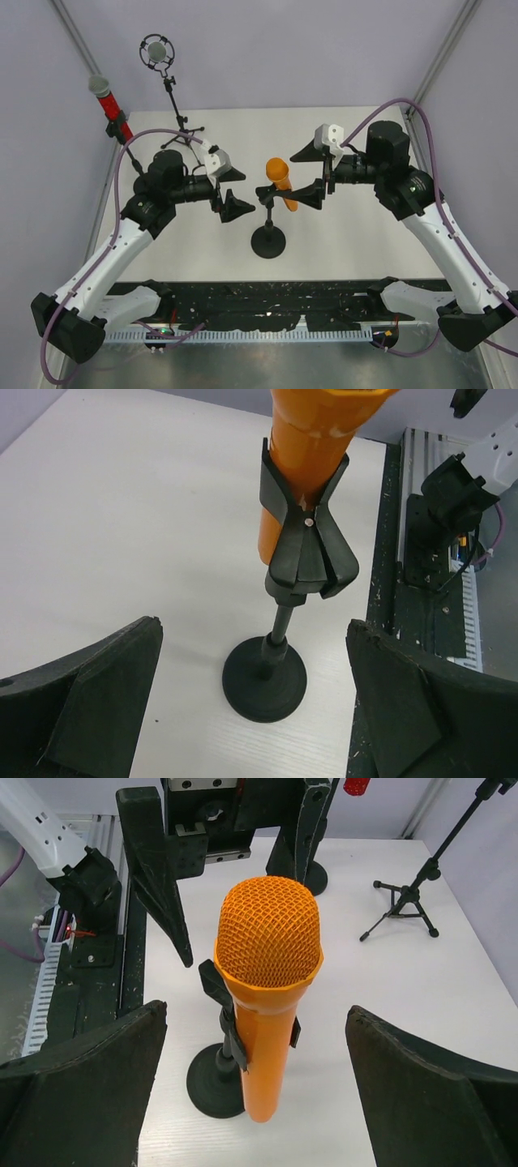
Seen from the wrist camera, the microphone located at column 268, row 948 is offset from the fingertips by 0.6 cm right.
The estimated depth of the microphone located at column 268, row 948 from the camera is 12.2 cm.
